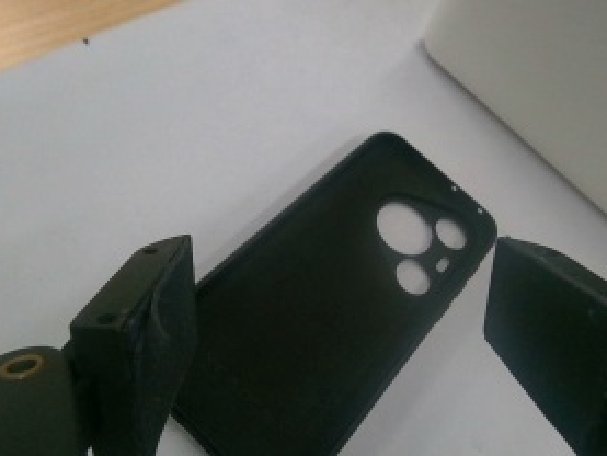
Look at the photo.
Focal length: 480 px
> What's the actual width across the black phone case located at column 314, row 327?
Approx. 82 mm
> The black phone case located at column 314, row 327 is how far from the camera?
Approx. 192 mm
